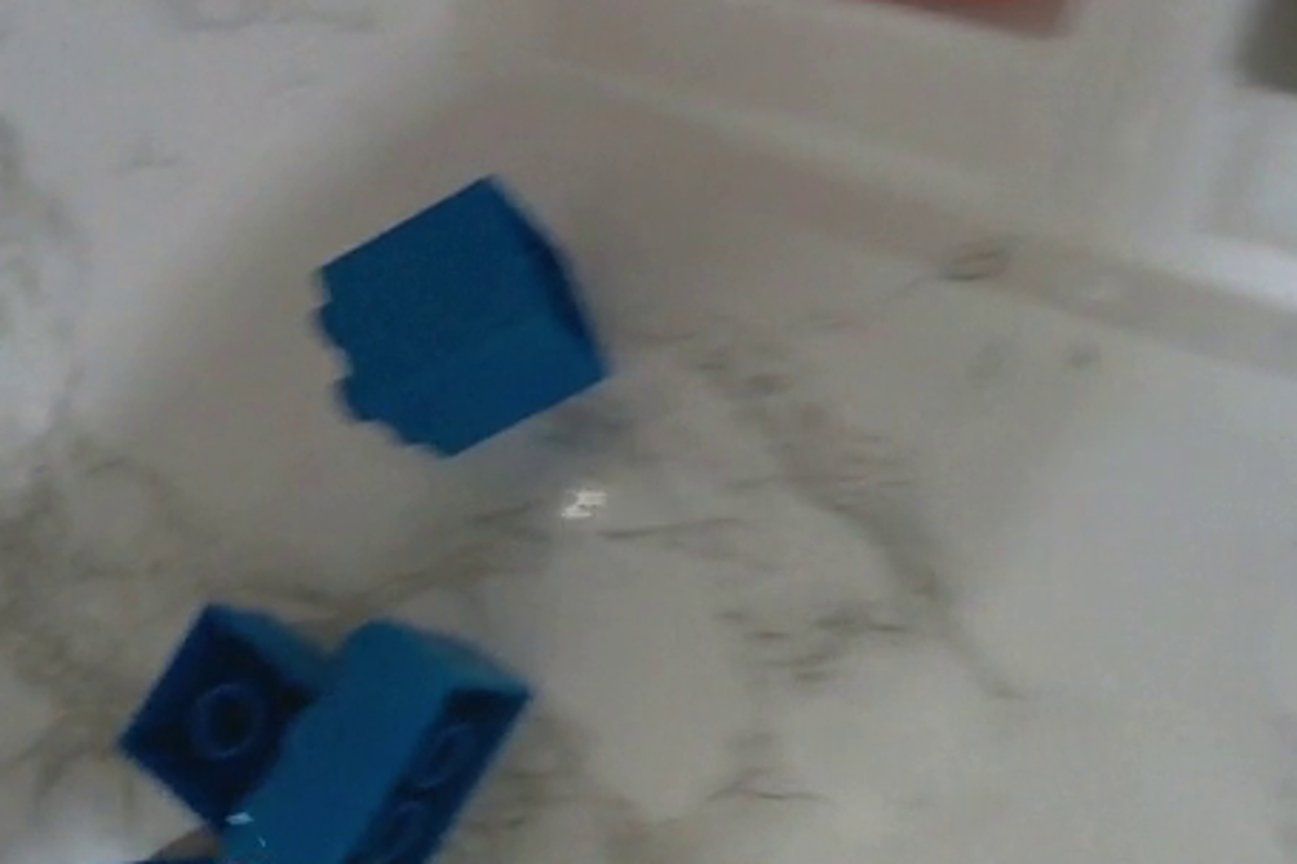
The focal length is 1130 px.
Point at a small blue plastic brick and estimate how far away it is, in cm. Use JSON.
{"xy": [457, 320], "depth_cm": 19.6}
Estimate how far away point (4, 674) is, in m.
0.24
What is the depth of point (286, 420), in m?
0.24
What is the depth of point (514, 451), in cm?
22.3
